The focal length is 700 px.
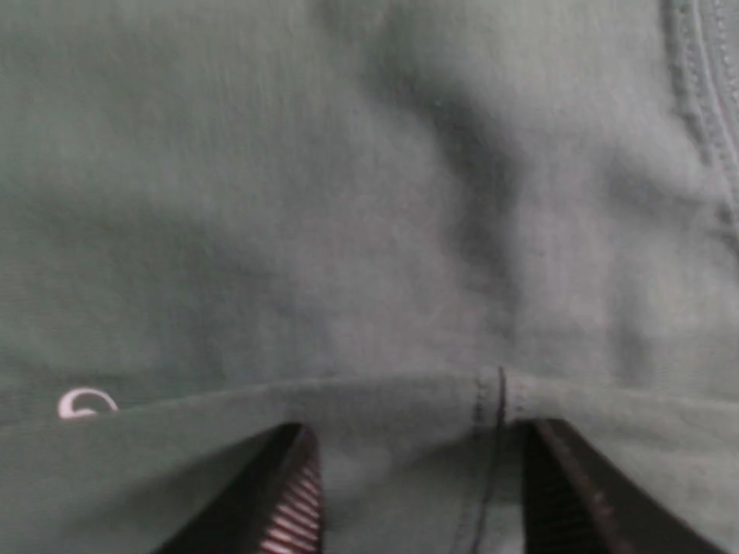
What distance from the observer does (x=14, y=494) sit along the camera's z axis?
10.8cm

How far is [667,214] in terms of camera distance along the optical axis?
0.412 ft

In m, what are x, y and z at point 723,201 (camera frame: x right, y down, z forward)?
(0.065, -0.014, 0.127)

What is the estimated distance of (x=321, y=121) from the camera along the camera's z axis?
0.378ft

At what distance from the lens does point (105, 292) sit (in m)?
0.113

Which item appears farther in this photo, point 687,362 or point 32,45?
point 687,362

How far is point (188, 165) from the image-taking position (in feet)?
0.371

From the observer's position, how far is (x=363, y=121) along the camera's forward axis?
11.6cm

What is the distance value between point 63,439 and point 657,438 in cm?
10.2

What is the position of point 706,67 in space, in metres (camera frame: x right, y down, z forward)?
(0.060, -0.037, 0.123)

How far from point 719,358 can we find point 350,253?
0.073 metres

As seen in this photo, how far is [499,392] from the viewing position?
0.409ft

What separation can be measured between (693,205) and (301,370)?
7.7 cm

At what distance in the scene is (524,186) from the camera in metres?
0.121

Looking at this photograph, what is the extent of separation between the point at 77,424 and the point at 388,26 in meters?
0.080

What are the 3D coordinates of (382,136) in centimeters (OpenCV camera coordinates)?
(0.2, -2.3, 11.7)

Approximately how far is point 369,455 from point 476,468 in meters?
0.019

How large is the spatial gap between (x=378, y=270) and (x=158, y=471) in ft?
0.157

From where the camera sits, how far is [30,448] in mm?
109
